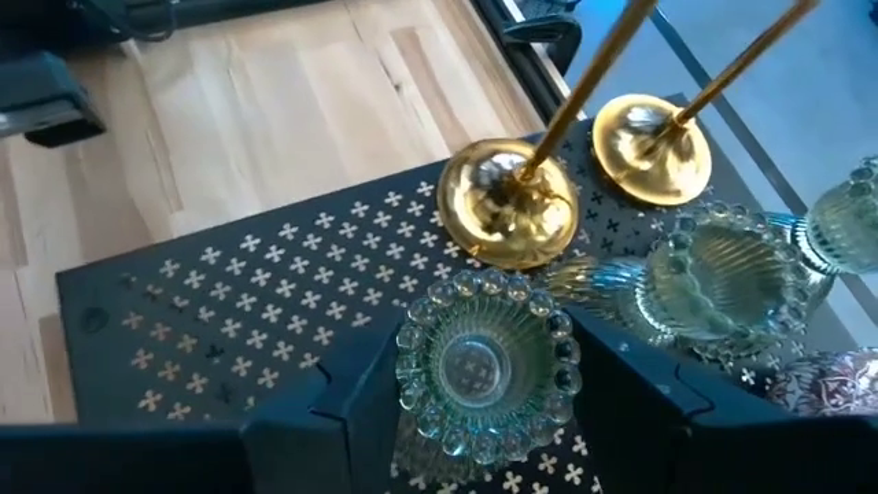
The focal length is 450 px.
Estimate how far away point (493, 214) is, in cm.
19.4
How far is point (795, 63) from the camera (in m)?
1.80
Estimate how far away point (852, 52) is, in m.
1.87
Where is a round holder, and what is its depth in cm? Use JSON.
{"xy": [511, 217], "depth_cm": 19.4}
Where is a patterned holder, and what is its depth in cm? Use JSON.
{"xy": [489, 378], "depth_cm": 9.0}
